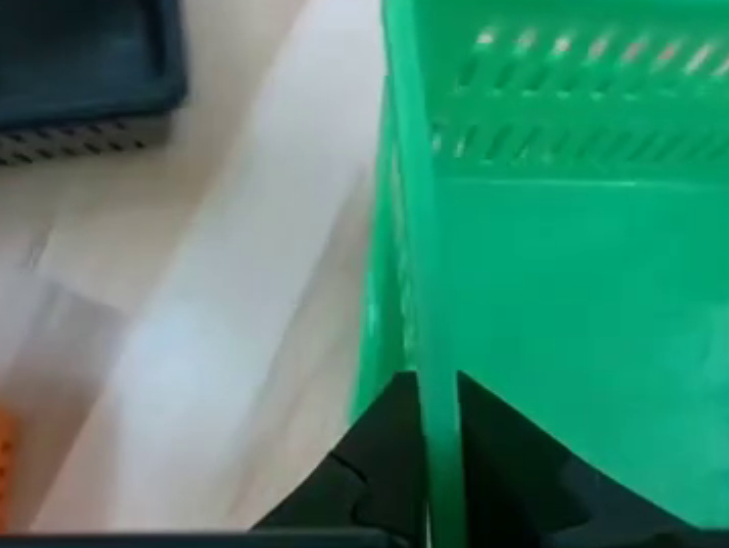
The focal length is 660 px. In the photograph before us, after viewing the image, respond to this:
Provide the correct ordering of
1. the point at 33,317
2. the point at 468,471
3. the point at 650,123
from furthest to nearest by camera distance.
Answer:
the point at 33,317
the point at 650,123
the point at 468,471

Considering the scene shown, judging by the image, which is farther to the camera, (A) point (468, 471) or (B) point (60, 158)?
(B) point (60, 158)

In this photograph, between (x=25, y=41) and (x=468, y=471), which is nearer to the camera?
(x=468, y=471)

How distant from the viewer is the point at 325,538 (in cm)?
3.5

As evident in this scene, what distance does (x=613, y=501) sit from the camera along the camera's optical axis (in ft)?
0.208

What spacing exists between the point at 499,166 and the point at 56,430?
0.151m

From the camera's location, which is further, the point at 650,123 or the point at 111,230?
the point at 111,230

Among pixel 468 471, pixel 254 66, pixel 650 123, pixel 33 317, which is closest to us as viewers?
pixel 468 471

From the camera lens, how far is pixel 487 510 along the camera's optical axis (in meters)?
0.073

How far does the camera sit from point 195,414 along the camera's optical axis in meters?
0.203

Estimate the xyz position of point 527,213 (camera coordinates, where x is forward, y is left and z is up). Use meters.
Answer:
(0.176, -0.043, 0.016)

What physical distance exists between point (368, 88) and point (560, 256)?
0.313 ft

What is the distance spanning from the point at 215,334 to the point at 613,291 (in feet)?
0.390

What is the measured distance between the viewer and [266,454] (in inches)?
7.97

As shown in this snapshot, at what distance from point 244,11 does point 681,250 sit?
0.533 ft

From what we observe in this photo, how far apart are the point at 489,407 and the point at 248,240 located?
14.1 centimetres

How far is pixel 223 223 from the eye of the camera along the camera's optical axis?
21.6cm

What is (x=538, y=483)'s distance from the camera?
0.067 meters

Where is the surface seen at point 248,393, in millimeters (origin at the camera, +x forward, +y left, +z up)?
(206, 36, -37)

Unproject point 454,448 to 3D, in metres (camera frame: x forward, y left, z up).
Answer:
(0.083, -0.011, -0.022)

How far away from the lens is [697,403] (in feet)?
0.565

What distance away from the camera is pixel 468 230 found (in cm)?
17.2

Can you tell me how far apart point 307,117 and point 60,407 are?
122 millimetres
